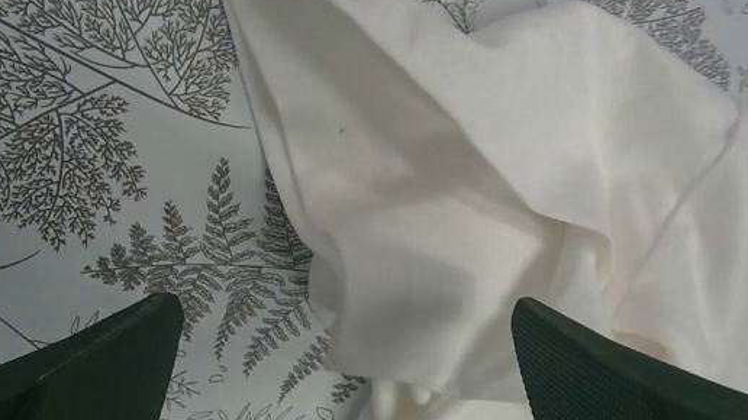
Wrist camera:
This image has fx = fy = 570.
can u tell if the table cover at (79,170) is left or right of gripper left
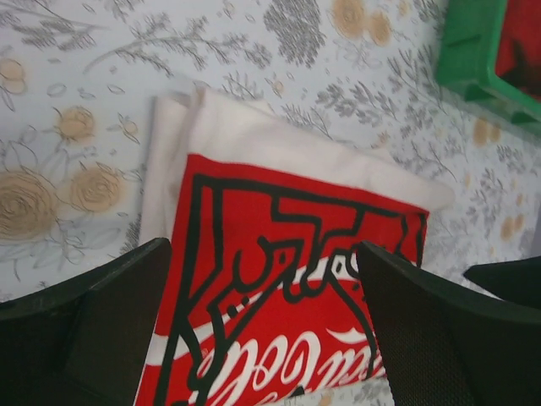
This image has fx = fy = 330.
can u tell if the green tray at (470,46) is left or right of gripper right
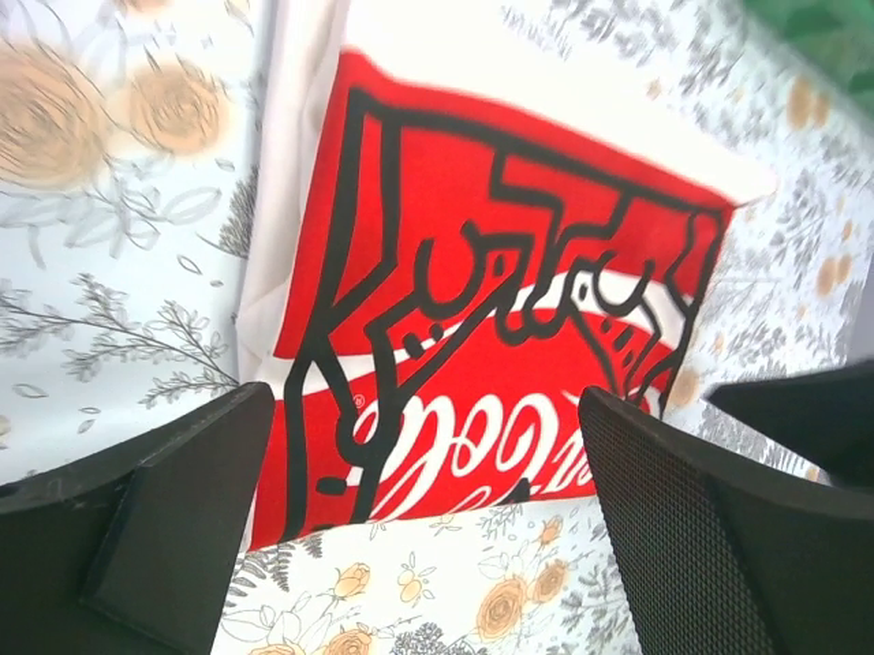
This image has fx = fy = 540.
can u tell if the green tray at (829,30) is left or right of gripper right
